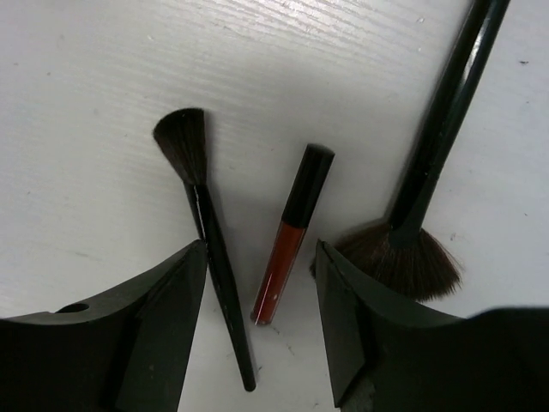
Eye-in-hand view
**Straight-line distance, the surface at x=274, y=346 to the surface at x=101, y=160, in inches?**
5.7 inches

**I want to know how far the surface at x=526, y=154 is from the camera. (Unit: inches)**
6.1 inches

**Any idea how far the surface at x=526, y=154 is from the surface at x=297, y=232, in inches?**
4.5 inches

